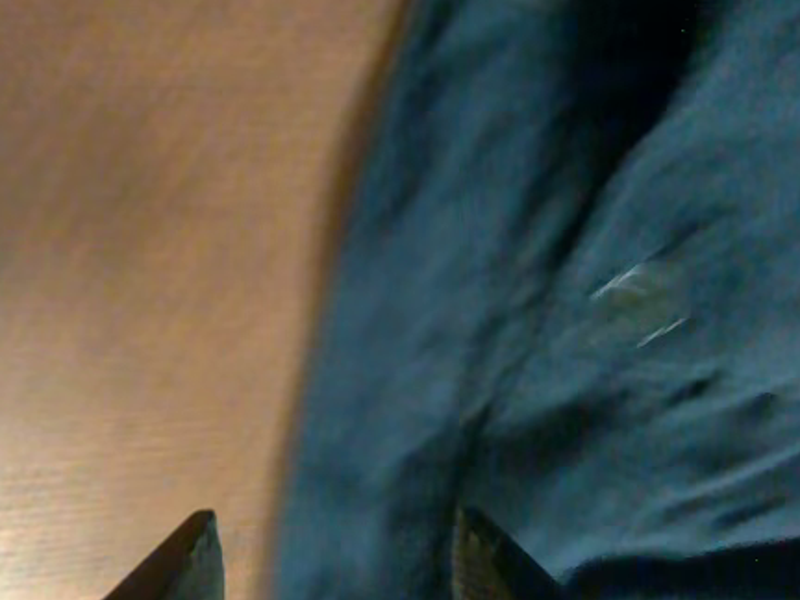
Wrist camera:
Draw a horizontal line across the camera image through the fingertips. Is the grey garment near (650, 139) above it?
Yes.
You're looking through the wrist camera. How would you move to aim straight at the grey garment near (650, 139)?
68 mm to the right / 51 mm up.
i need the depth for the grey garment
130 mm.
